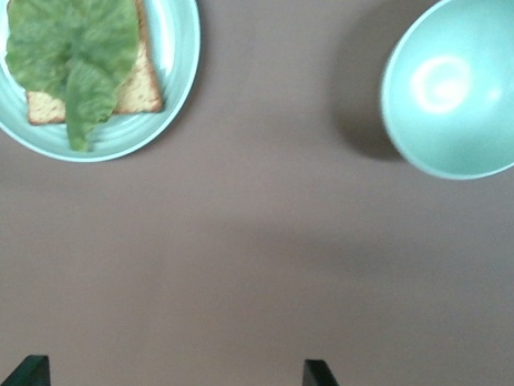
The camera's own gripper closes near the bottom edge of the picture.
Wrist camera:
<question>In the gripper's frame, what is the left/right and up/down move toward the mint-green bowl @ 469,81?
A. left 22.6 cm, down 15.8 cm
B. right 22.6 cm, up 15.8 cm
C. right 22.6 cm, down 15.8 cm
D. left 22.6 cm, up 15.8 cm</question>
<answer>B</answer>
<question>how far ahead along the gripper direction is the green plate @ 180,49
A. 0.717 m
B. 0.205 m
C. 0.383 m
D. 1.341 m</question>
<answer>B</answer>
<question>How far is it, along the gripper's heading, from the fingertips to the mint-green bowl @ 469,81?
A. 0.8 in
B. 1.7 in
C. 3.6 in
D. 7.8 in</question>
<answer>D</answer>
